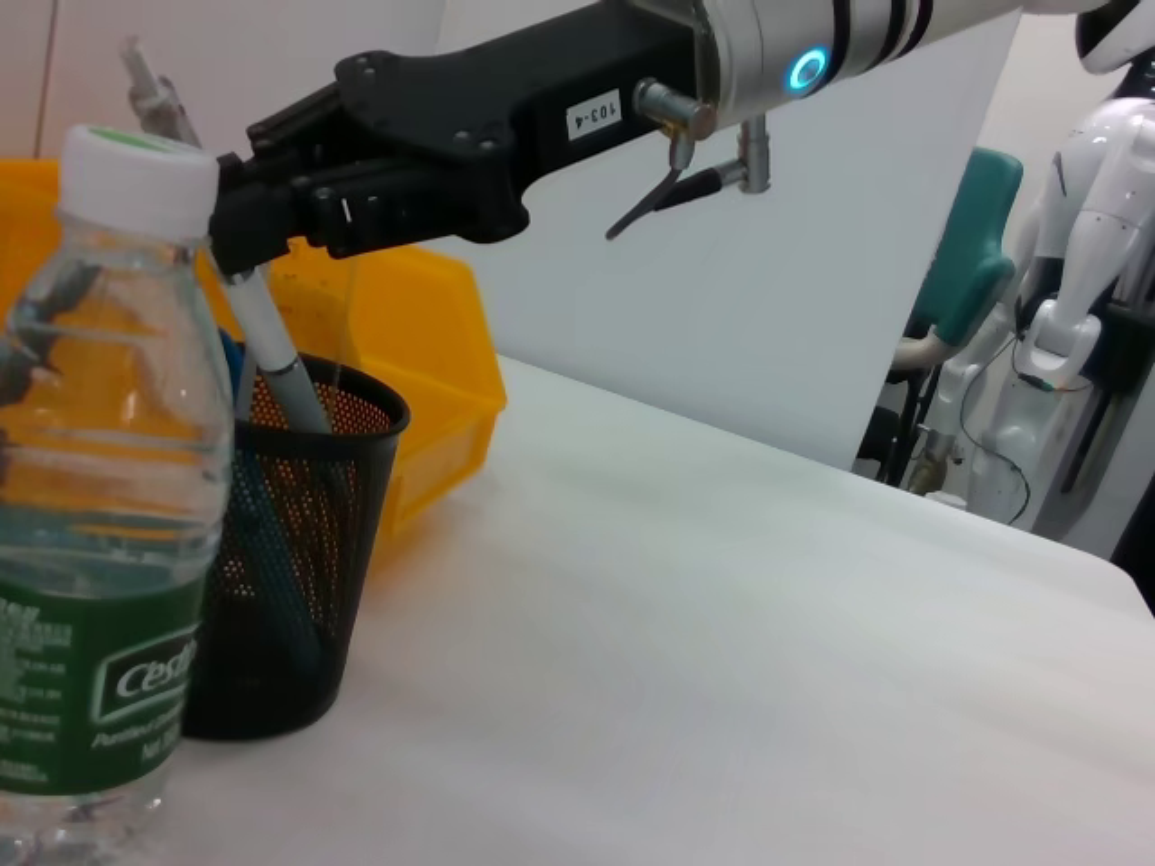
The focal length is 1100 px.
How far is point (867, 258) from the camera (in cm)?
80.0
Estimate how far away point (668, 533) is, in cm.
60.1
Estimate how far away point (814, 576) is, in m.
0.599
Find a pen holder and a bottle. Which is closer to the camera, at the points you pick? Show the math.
Pen holder: pixel (286, 578), depth ~ 32.7 cm
Bottle: pixel (114, 379), depth ~ 23.6 cm
Depths: 23.6 < 32.7
Closer to the camera: bottle
